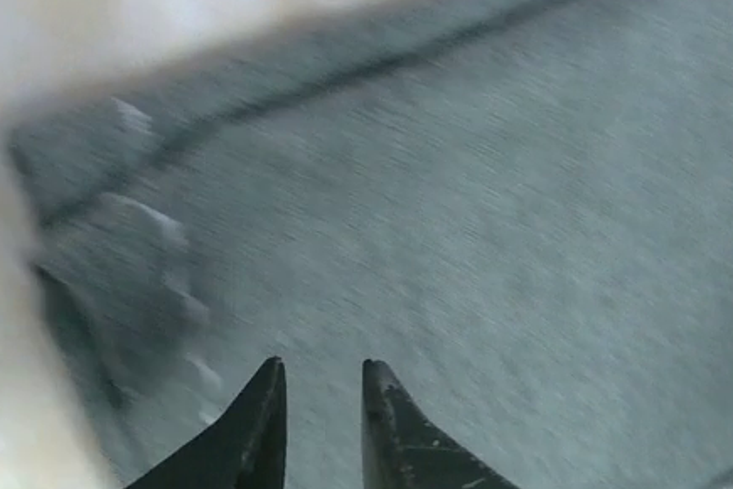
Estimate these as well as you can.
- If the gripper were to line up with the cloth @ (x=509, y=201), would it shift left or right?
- Right
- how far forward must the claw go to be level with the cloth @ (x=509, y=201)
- 75 millimetres
